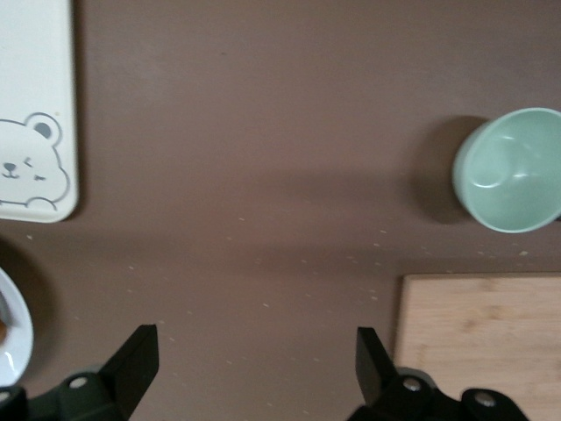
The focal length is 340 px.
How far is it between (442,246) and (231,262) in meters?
0.245

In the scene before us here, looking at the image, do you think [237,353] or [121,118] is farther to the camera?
[237,353]

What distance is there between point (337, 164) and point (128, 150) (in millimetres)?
220

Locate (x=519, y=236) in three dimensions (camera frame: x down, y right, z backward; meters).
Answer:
(0.029, 0.278, -0.395)

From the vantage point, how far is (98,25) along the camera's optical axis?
322 mm

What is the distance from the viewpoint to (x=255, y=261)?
1.278 feet

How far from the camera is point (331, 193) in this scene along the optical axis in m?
0.373

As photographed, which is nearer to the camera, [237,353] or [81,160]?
[81,160]

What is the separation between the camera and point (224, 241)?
0.382m

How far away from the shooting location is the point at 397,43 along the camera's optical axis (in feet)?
1.105

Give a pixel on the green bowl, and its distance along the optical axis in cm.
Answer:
[509,169], 35.8 cm

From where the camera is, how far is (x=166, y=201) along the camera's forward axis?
36.8 cm

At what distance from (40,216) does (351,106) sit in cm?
35.1

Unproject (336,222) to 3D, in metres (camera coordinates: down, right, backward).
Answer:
(0.012, 0.060, -0.382)

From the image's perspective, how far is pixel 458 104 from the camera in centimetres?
35.3

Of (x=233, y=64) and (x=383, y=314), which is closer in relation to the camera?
(x=233, y=64)

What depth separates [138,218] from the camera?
0.371 m

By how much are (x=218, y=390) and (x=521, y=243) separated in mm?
415
